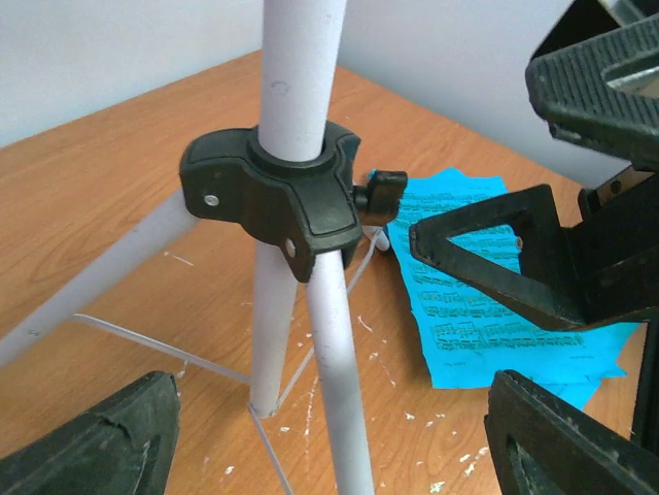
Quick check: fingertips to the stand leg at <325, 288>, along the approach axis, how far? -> roughly 3.2 cm
